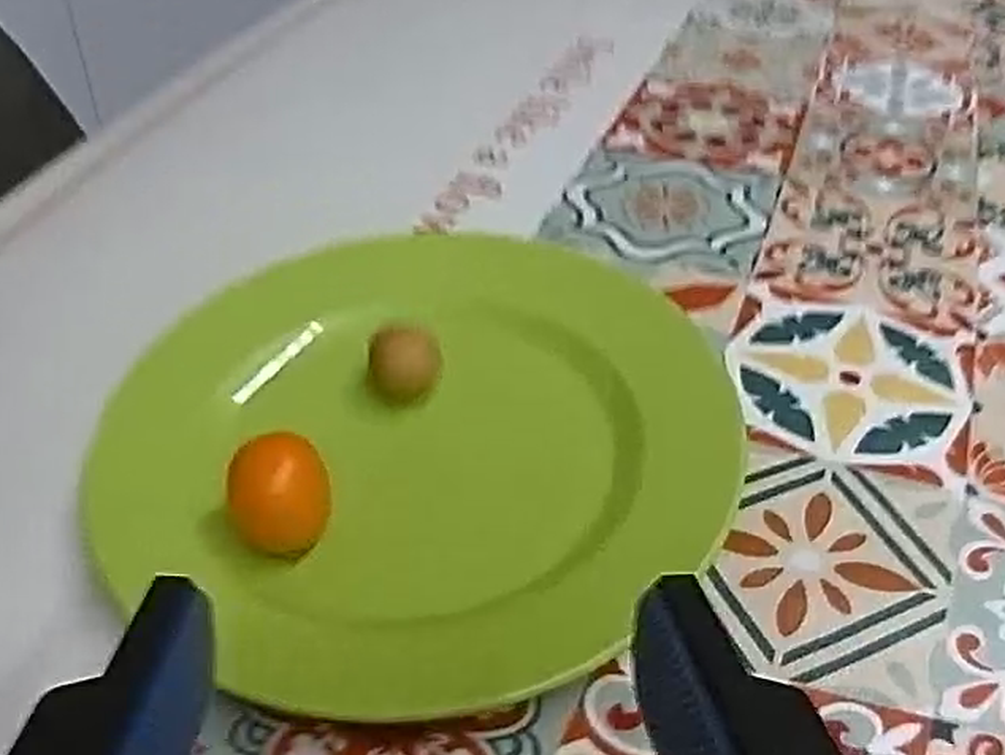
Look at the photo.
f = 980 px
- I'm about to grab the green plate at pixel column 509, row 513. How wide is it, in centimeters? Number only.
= 21.4
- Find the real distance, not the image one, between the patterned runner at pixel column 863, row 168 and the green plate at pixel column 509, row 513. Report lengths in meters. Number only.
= 0.287
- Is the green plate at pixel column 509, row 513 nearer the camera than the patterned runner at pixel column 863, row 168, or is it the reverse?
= green plate
